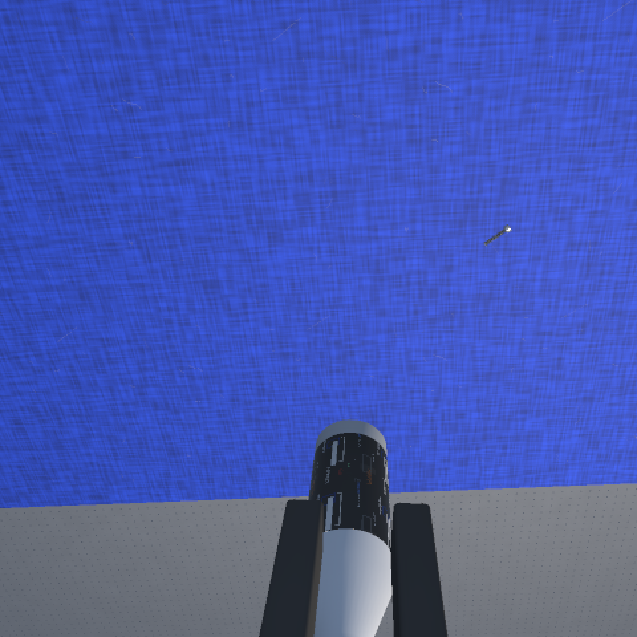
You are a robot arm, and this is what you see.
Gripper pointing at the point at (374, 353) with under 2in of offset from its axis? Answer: No
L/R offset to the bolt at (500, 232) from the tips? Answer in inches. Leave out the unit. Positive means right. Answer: 3.2
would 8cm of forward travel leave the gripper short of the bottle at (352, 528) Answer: Yes
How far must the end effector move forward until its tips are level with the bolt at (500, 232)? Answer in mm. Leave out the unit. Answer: 222
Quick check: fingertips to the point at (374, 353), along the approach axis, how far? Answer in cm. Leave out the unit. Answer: 22.6
